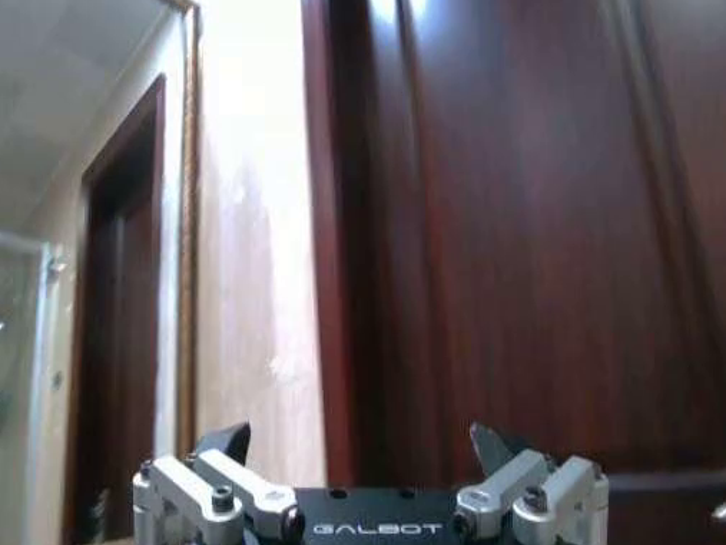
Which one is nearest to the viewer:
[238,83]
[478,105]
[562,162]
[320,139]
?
[562,162]

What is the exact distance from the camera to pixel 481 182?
2.855ft

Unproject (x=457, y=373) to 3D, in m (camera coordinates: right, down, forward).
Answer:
(0.172, 0.137, 0.850)

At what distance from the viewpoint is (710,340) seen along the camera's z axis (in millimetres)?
620

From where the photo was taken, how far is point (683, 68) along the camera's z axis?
0.679 meters

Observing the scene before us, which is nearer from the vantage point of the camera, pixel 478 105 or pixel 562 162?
pixel 562 162

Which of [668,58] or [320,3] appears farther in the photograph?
[320,3]

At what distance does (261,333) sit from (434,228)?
1.442ft

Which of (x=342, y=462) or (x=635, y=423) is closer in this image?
(x=635, y=423)

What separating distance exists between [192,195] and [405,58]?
65.4 centimetres

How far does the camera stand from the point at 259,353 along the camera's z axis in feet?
3.497

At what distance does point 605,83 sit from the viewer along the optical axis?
750mm

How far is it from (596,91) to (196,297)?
100.1cm

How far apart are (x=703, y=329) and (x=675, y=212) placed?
0.408 feet

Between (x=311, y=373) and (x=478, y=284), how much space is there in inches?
14.18

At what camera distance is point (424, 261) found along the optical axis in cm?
93.0

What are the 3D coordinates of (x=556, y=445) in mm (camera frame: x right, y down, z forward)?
(298, 199, 724)

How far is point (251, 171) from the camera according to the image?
3.904ft

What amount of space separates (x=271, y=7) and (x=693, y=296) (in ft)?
3.466

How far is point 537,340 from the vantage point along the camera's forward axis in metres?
0.766

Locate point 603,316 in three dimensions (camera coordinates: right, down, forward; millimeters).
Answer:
(359, 49, 707)

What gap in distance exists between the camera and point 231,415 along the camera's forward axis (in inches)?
43.32

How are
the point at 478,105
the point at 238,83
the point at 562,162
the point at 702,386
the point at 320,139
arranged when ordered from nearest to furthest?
the point at 702,386 → the point at 562,162 → the point at 478,105 → the point at 320,139 → the point at 238,83
